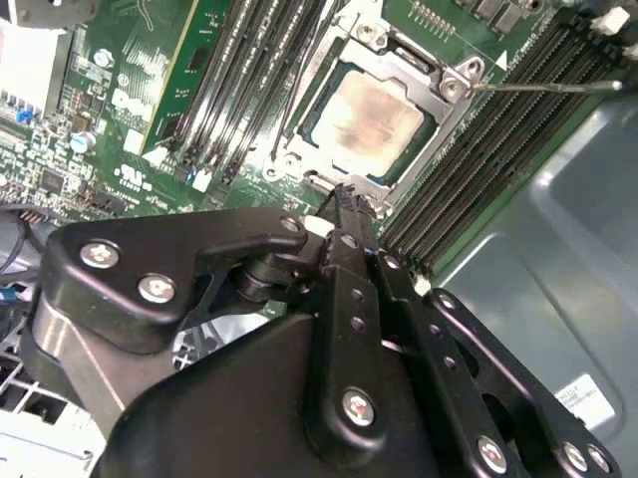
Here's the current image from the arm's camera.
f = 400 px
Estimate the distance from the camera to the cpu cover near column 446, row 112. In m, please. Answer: 0.184
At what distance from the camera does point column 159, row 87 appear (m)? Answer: 0.188
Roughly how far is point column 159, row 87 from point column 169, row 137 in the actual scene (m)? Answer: 0.026
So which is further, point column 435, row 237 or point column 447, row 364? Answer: point column 435, row 237
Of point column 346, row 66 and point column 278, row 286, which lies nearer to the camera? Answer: point column 278, row 286
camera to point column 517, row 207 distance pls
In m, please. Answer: 0.208
